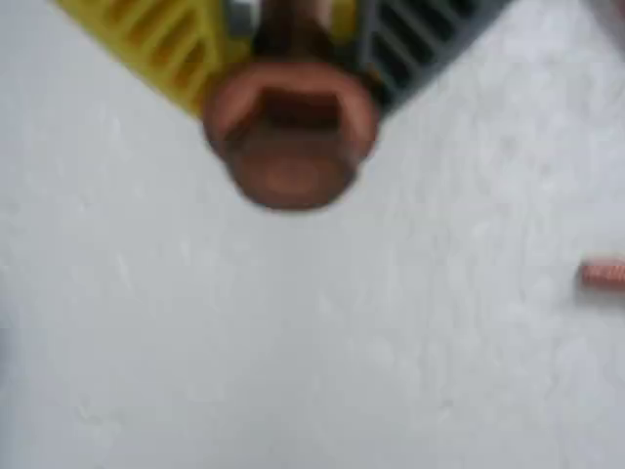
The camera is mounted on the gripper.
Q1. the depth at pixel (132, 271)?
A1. Approximately 32.8 cm

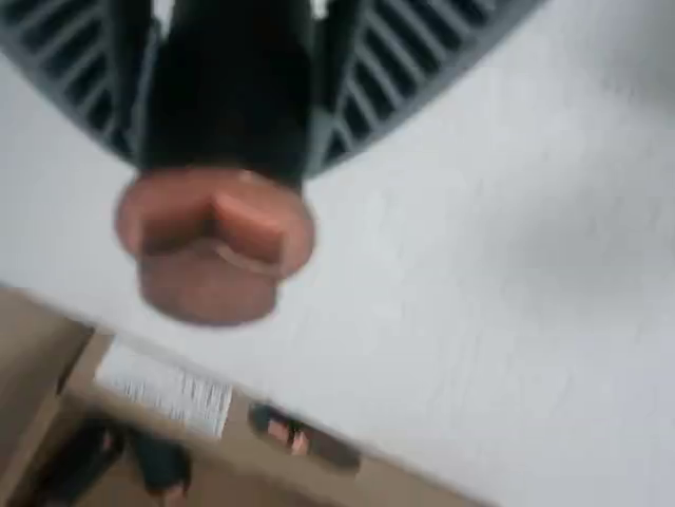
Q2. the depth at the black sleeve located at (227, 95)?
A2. Approximately 7.2 cm

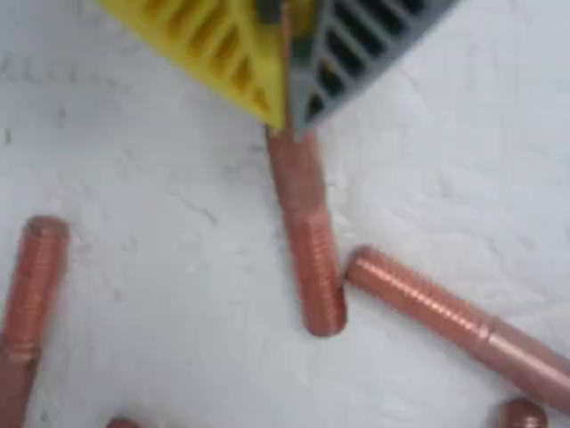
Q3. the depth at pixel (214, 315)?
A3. Approximately 12.4 cm

